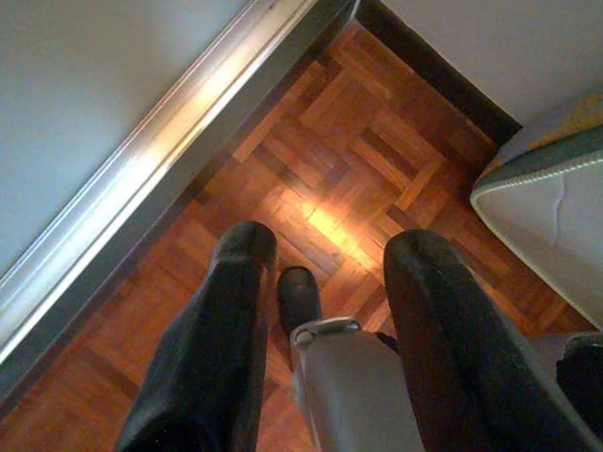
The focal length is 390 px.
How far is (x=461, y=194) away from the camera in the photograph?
700 mm

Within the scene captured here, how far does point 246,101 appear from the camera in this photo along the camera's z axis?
59.4 centimetres

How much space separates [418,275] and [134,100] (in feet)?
1.574

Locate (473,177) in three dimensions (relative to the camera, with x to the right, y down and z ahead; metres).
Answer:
(0.310, -0.087, 0.703)

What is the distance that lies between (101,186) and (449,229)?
22.51 inches

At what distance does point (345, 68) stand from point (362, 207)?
25.7cm

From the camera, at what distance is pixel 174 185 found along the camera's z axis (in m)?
0.583

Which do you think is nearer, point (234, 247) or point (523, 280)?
point (234, 247)

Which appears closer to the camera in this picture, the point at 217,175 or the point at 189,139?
the point at 189,139

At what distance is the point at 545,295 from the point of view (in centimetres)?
70.2

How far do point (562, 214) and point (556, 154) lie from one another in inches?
4.33

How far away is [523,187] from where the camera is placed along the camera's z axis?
526 millimetres

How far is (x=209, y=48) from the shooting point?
534mm

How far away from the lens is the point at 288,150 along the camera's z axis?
680 millimetres

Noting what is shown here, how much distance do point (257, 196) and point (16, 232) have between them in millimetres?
345

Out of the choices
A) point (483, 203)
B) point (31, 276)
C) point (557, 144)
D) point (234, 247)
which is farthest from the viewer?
point (483, 203)

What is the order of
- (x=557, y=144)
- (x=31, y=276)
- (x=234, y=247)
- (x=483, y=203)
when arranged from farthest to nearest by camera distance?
1. (x=483, y=203)
2. (x=31, y=276)
3. (x=557, y=144)
4. (x=234, y=247)

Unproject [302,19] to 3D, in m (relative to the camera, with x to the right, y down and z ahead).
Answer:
(-0.003, -0.322, 0.598)

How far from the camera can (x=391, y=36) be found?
696 mm

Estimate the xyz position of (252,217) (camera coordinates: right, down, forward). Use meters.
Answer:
(-0.090, -0.013, 0.667)

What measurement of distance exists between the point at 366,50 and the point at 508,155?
324 millimetres

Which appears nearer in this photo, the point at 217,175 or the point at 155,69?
the point at 155,69

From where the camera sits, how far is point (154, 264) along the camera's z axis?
0.645m
